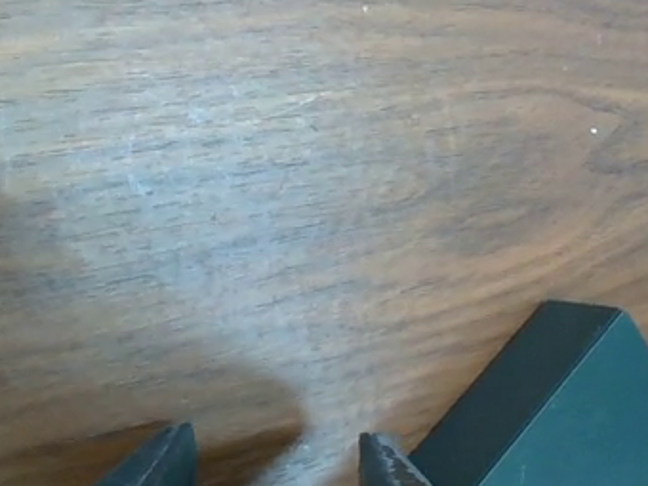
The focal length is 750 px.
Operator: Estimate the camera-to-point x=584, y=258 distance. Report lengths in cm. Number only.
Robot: 19.6
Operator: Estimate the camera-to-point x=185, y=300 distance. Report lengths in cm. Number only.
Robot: 14.9
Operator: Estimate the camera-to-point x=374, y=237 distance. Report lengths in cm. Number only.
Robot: 16.8
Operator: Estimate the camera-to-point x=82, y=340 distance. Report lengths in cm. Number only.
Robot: 14.0
